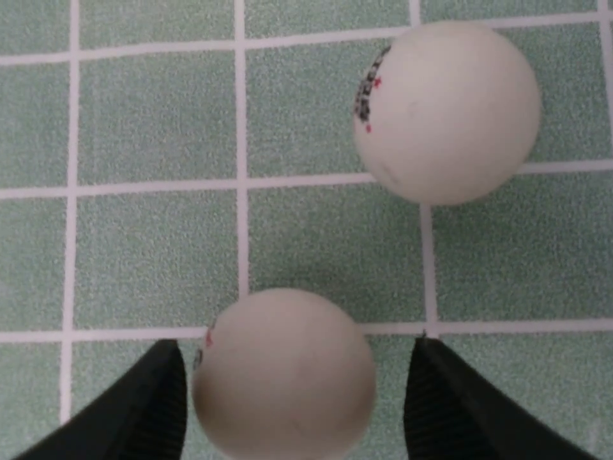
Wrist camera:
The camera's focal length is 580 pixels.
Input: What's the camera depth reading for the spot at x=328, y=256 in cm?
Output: 14.9
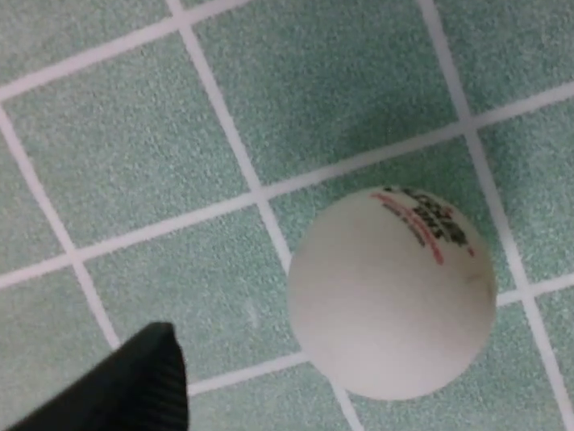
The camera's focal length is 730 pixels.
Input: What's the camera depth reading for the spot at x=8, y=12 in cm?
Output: 15.8
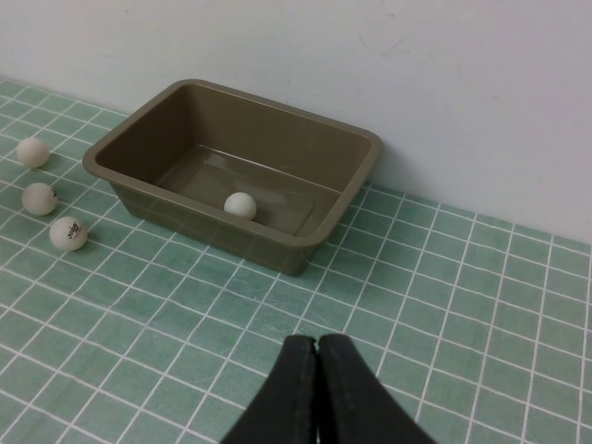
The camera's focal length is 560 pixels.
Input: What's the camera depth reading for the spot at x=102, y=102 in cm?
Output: 89.2
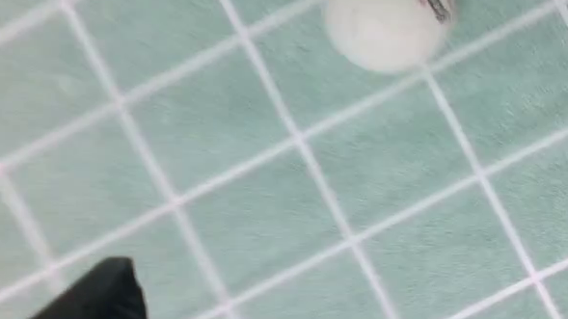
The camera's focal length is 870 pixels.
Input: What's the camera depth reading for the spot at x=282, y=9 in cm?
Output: 29.0
